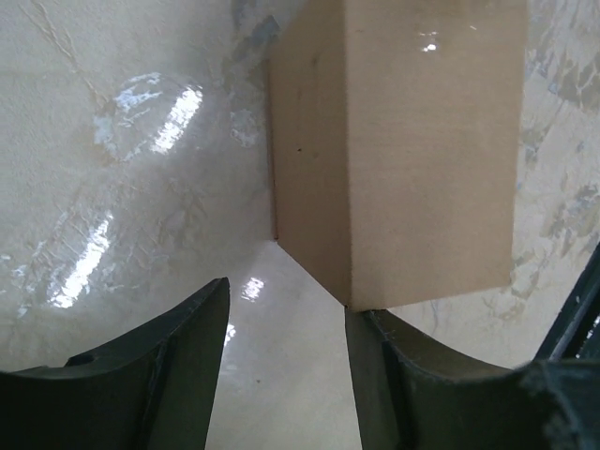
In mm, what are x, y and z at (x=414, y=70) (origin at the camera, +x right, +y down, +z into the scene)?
(30, -43, 99)

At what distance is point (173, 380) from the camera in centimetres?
8.4

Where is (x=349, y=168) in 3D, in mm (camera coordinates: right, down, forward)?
(12, -16, 99)

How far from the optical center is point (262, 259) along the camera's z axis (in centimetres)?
21.4

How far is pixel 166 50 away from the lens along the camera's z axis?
18.1 cm

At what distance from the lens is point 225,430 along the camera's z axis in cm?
22.3

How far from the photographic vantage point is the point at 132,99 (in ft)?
0.591

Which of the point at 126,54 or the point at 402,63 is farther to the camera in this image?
the point at 126,54

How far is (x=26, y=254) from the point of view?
0.578 ft

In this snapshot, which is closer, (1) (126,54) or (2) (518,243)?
(1) (126,54)

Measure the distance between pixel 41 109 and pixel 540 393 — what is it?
8.30 inches

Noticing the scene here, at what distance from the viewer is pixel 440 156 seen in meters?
0.104

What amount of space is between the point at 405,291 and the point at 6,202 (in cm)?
18.4

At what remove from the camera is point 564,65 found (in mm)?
263

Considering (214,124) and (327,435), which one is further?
(327,435)

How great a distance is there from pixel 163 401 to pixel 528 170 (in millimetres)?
283

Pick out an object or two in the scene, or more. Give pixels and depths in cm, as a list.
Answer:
- box (422, 149): 10.2 cm

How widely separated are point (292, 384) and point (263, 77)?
186 millimetres
